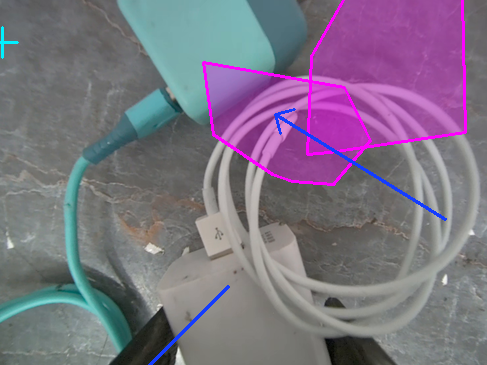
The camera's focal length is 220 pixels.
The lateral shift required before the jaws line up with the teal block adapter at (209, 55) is 1.3cm left.
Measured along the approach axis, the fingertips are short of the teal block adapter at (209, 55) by 1.8cm.
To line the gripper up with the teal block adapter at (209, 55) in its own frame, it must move 9.2cm up.
